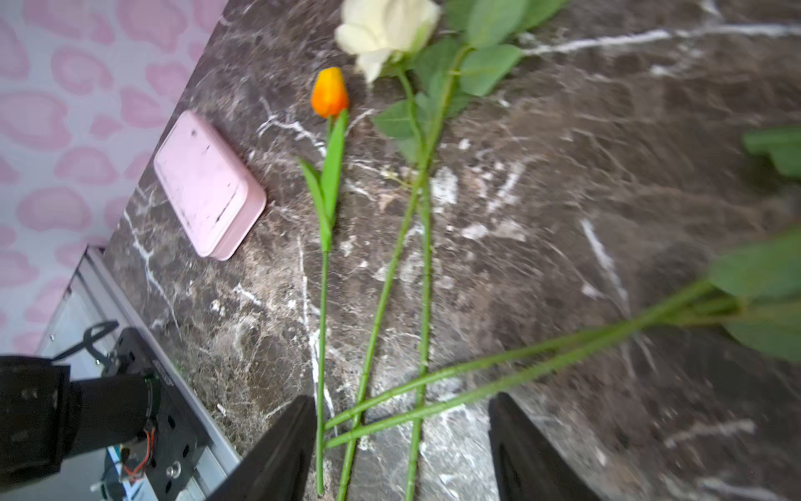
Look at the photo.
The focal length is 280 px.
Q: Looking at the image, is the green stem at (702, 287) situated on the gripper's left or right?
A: Right, as far as I can tell.
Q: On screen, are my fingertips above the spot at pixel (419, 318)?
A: No.
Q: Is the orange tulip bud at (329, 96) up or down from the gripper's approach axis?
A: It's up.
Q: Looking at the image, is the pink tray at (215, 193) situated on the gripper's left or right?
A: Left, as far as I can tell.
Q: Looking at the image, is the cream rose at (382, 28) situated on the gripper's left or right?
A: Left, as far as I can tell.
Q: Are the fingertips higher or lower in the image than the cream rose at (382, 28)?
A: The fingertips are lower in the image.
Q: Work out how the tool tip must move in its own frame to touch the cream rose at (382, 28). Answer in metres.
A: The gripper should go 0.015m left, 0.138m up and 0.221m forward.
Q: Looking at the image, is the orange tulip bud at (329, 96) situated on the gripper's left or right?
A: Left, as far as I can tell.
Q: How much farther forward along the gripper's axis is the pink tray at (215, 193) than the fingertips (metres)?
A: The pink tray at (215, 193) is 0.228m ahead.
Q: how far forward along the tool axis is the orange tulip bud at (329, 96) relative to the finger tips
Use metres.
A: Around 0.232m forward.
